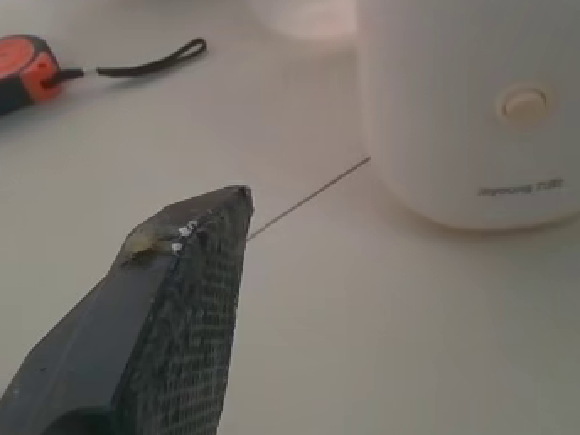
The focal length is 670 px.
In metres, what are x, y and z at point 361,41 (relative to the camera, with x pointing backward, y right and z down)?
(-0.279, 0.030, -0.076)

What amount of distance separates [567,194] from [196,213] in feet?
0.753

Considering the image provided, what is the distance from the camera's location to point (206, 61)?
439 millimetres

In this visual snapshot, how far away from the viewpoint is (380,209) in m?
0.331

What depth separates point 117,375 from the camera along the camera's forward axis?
62 millimetres

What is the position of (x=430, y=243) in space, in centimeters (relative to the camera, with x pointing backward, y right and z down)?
(-31.1, 6.6, 1.2)

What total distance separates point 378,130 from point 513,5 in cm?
9.4

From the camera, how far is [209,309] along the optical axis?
0.274 feet

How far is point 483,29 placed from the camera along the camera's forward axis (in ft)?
0.742

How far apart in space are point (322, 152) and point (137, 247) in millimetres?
291

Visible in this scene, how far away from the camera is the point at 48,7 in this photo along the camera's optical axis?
51.0 cm

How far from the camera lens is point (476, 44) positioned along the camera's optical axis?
23.1cm

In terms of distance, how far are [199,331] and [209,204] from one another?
0.062ft

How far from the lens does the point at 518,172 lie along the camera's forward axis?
26.7cm

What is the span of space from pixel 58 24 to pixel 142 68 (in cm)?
10.3

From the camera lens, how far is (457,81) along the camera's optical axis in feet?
0.802

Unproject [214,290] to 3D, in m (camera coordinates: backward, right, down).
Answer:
(-0.086, -0.009, 0.009)
